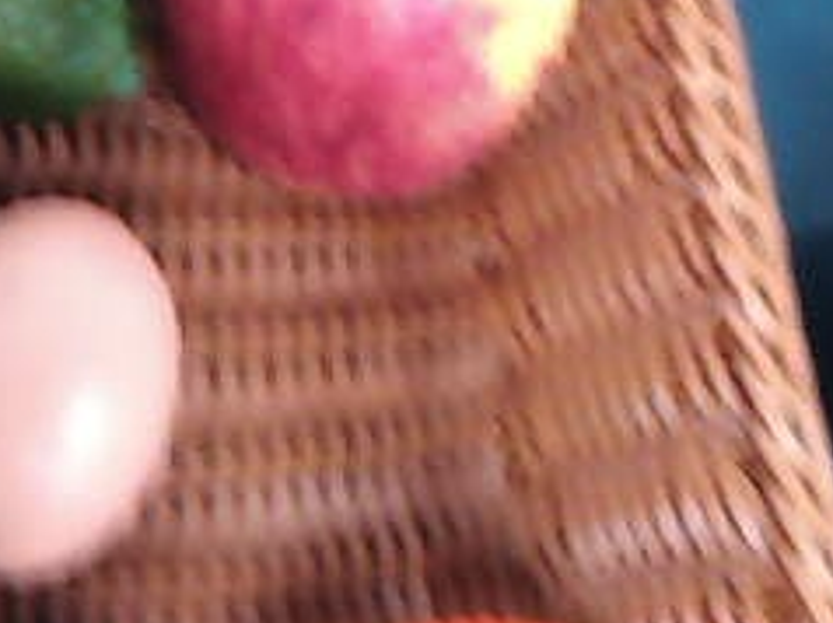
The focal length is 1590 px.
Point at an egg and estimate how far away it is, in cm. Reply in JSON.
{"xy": [33, 351], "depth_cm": 24.1}
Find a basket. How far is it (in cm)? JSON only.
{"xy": [516, 390], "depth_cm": 30.8}
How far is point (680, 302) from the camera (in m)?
0.281
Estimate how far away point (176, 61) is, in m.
0.280
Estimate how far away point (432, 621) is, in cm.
29.5
